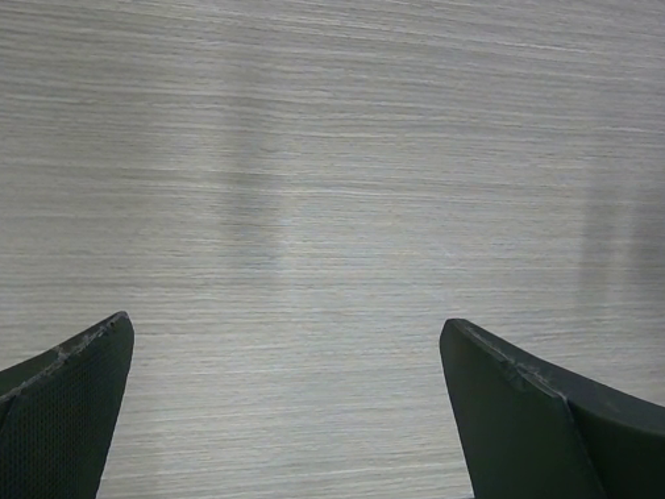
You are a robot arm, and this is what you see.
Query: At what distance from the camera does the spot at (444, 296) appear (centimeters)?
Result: The spot at (444, 296) sits about 37 cm away.
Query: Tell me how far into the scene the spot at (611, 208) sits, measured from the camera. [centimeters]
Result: Maybe 40 cm.
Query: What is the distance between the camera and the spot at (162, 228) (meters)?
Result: 0.31 m.
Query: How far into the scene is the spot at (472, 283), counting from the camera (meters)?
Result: 0.37 m, roughly.
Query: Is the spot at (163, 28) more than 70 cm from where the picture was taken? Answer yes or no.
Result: no
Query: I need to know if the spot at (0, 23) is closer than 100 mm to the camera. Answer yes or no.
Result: no
